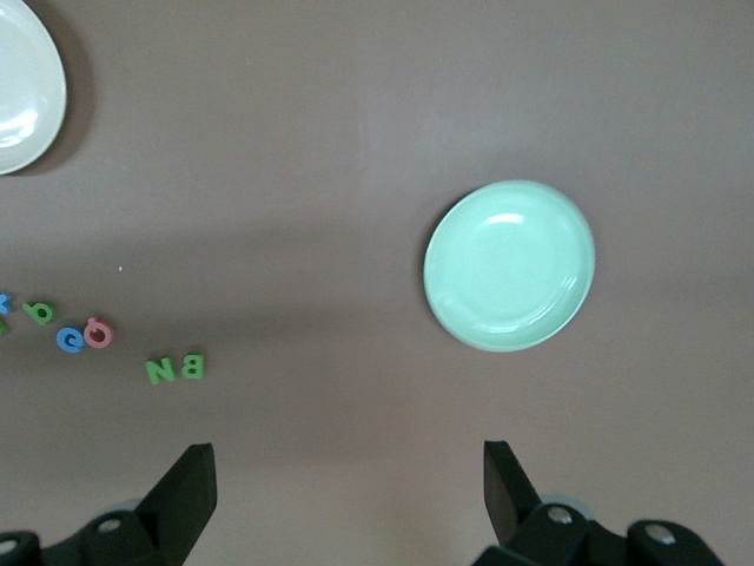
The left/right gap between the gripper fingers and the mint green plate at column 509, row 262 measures 17.0 cm to the right.
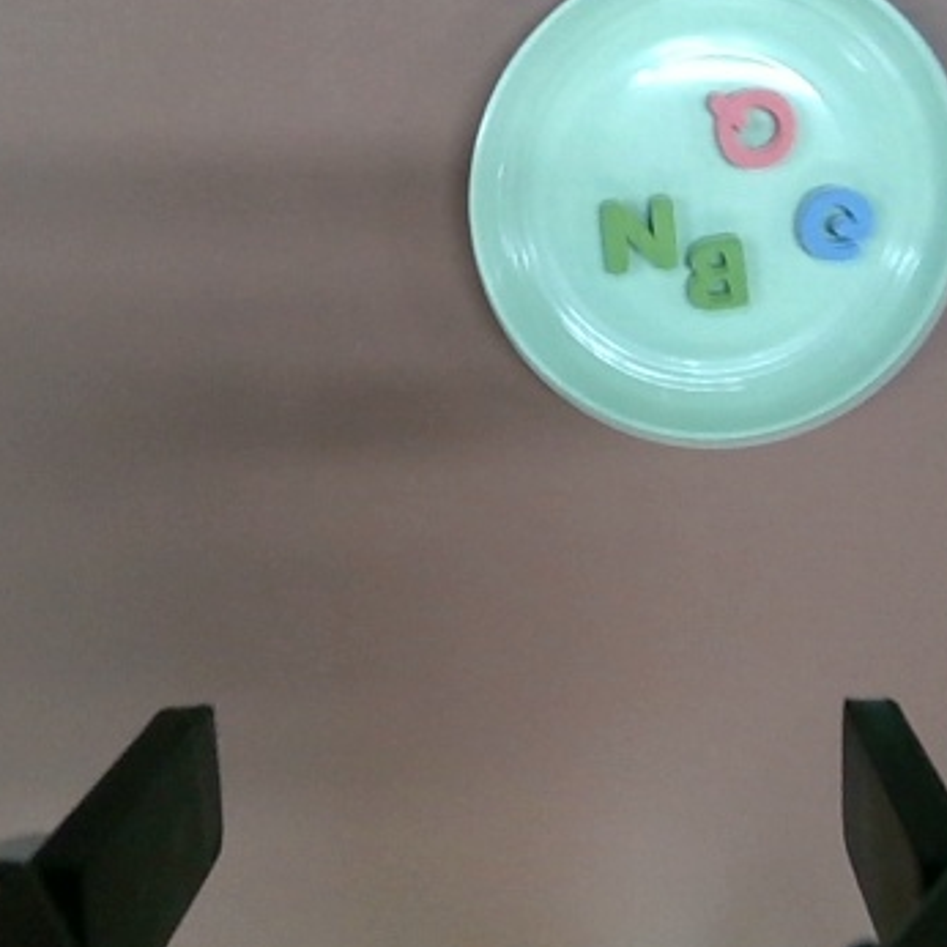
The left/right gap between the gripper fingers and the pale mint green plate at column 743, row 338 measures 7.4 cm to the right.
